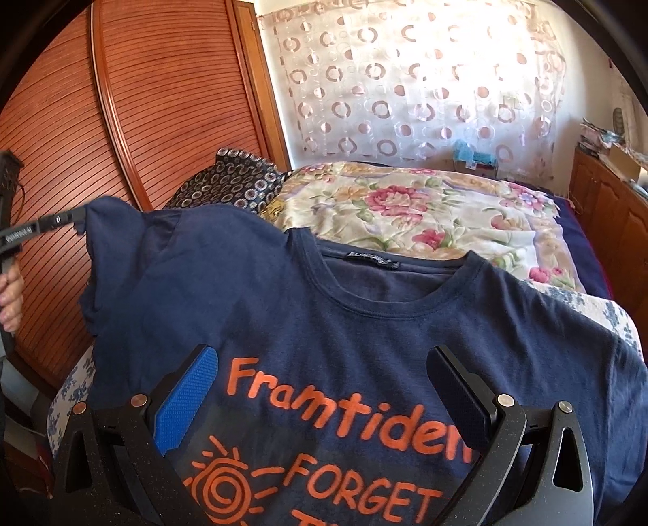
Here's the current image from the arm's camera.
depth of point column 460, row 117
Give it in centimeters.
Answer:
130.7 centimeters
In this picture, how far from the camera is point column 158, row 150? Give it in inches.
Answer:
27.3 inches
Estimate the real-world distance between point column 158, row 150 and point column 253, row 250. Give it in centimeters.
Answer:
78.7 centimeters
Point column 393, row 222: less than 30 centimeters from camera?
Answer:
no
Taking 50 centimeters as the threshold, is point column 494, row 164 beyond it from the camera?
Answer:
yes
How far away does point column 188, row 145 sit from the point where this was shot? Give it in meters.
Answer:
0.807 meters
